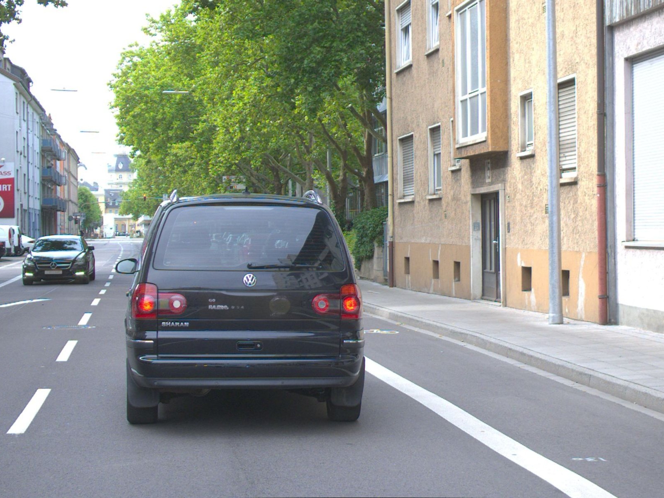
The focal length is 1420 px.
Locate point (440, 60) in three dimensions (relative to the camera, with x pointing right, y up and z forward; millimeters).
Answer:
(2241, 3876, 29455)

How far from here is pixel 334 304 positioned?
9.53 meters

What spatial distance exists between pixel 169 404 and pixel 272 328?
3.15 feet

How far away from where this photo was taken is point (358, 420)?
1018cm

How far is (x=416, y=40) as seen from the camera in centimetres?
3284

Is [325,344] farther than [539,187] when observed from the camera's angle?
No

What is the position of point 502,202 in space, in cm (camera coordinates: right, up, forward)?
(305, 83, 2533)

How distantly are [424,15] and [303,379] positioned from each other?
73.4ft

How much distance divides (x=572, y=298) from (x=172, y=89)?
62.3 meters

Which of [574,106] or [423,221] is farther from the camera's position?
[423,221]

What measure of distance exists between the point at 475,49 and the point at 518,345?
10284 mm

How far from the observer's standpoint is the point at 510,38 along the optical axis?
23314 millimetres

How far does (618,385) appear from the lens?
499 inches

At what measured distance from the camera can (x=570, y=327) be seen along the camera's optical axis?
61.4 ft

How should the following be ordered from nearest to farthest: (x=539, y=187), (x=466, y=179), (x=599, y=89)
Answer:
(x=599, y=89)
(x=539, y=187)
(x=466, y=179)

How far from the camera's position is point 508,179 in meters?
24.3

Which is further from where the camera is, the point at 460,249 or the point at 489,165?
the point at 460,249

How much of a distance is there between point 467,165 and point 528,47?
4856 mm

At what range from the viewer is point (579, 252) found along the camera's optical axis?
20397 millimetres

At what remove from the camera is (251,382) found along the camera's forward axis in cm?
942

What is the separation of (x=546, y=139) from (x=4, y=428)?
42.8 feet

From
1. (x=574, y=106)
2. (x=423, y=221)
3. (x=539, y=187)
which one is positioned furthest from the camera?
(x=423, y=221)

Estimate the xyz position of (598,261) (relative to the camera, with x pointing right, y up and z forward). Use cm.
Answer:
(366, -17, 1948)
